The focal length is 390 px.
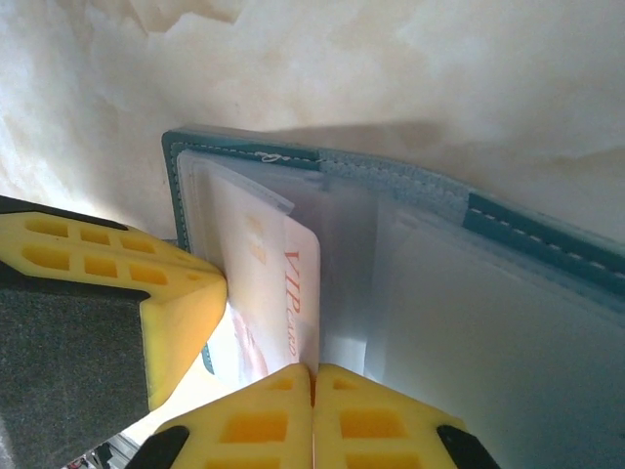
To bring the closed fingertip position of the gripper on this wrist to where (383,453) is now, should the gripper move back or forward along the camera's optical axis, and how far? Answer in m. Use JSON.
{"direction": "back", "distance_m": 0.036}

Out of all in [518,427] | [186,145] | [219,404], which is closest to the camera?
[219,404]

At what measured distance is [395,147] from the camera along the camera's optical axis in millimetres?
87

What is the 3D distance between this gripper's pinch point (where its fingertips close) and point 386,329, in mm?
25

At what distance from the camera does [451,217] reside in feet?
0.279

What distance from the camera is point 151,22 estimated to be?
110 millimetres

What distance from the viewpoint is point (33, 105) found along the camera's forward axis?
165 millimetres

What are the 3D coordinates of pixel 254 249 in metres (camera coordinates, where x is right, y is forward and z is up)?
(-0.016, 0.107, -0.003)

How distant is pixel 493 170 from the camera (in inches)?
3.06

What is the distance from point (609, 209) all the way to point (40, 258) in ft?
0.401

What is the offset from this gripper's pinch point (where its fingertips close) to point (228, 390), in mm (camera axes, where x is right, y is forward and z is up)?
(-39, 79, -33)

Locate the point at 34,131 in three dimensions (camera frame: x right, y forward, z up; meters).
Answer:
(-0.127, 0.173, 0.049)

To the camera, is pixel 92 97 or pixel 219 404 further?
pixel 92 97

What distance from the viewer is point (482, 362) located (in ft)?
0.302

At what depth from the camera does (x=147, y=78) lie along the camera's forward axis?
12.0cm

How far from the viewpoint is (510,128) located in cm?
7.3

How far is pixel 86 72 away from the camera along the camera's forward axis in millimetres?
136

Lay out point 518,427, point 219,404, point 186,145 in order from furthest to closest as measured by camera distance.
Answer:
point 186,145 > point 518,427 > point 219,404

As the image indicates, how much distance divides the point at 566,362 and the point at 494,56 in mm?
65

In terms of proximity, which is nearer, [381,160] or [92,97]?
[381,160]

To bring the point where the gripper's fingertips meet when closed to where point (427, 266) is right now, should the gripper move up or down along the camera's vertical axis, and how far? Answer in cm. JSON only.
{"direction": "up", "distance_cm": 2.9}

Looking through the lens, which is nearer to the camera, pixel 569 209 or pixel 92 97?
pixel 569 209

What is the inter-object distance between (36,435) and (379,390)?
0.078m

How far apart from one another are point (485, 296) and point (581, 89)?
45mm

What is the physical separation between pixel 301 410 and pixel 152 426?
228 mm

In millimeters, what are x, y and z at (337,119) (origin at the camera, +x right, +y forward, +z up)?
(6, 92, 28)

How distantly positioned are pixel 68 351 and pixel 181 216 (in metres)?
0.060
